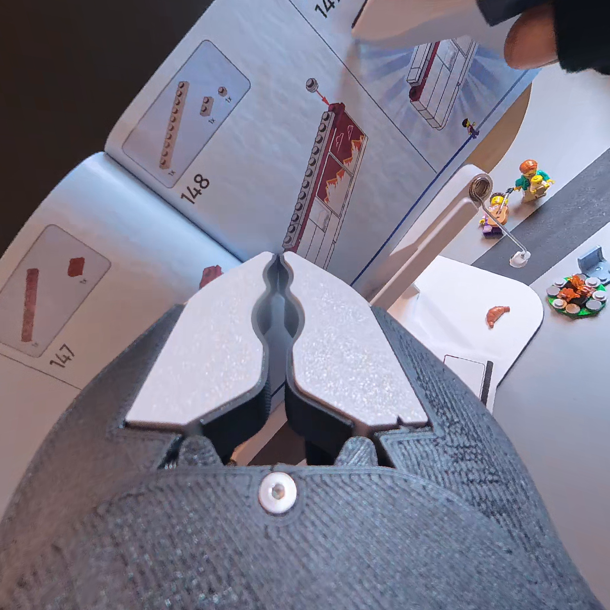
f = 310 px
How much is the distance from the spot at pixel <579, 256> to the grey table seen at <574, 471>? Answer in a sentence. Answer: Measured point to point, the spot at pixel <579, 256> and the grey table seen at <574, 471> are 14.6 centimetres apart.
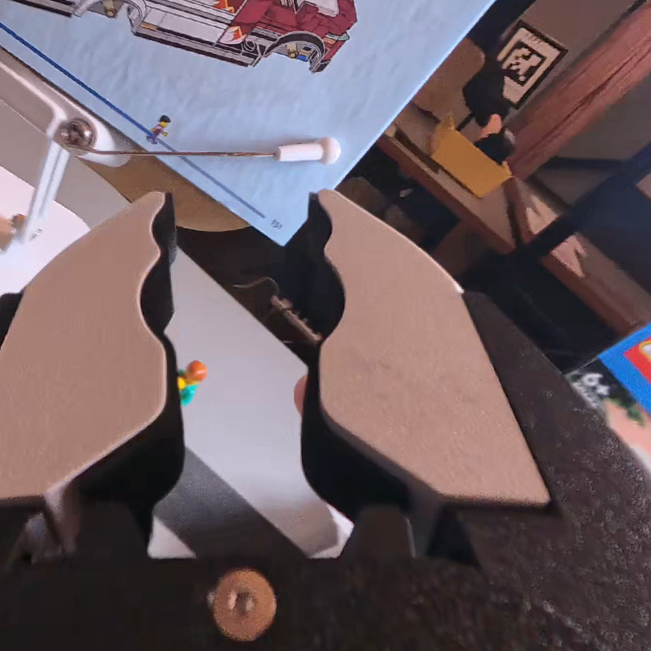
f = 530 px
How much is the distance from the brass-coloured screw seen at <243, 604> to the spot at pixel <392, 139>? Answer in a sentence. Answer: Measured point to point, the brass-coloured screw seen at <243, 604> and the spot at pixel <392, 139> are 144.1 centimetres apart.
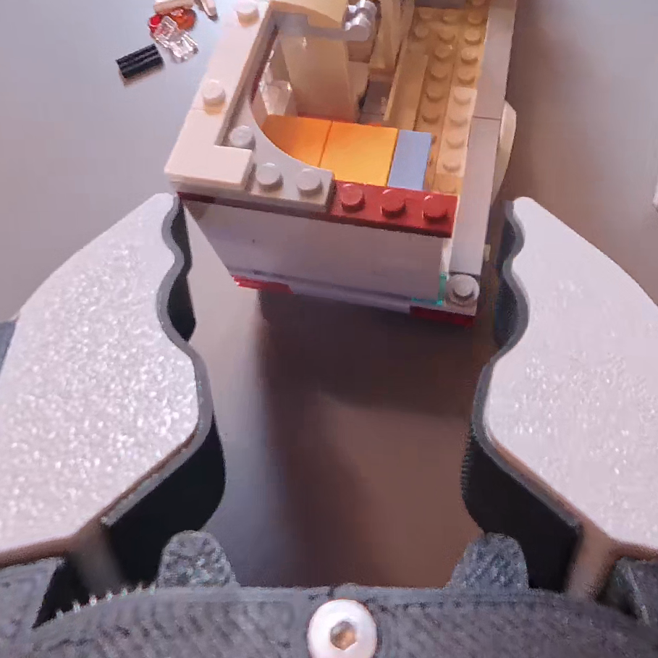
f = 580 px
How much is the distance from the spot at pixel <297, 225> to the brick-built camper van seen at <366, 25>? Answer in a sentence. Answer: Measured point to point, the spot at pixel <297, 225> and the brick-built camper van seen at <366, 25> are 5.3 centimetres apart.
